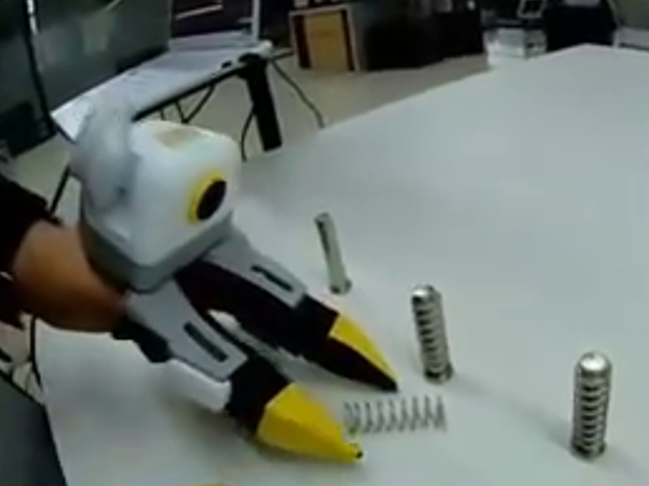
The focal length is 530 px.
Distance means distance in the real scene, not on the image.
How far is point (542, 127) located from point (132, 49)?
6184mm

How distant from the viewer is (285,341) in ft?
0.941

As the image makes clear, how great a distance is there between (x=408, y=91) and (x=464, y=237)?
4.165 metres

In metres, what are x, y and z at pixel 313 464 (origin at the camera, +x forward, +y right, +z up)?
(0.257, -0.010, -0.111)

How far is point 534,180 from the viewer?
0.484 metres

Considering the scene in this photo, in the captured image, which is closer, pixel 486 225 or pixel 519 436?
pixel 519 436

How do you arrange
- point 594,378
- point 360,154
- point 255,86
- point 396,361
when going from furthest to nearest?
1. point 255,86
2. point 360,154
3. point 396,361
4. point 594,378

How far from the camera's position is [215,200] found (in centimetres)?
26.0

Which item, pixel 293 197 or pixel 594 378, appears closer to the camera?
pixel 594 378

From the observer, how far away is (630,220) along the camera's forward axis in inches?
14.95

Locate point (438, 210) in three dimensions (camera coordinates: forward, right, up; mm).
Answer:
(470, 102, 30)

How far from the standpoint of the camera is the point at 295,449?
0.814 ft

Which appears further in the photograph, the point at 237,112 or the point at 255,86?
the point at 237,112

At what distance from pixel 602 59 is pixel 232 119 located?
3754 mm

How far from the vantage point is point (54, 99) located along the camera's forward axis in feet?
18.407

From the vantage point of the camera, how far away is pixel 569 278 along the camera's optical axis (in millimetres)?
335

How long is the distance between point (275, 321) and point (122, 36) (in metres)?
6.444

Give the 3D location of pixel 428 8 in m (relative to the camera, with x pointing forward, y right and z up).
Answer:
(5.154, 0.964, 2.467)

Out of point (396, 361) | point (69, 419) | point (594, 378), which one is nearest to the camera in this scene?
point (594, 378)

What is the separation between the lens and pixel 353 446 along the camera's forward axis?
9.57 inches

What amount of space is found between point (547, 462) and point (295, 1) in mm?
6669

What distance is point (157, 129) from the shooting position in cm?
24.8

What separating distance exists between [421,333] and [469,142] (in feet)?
1.294
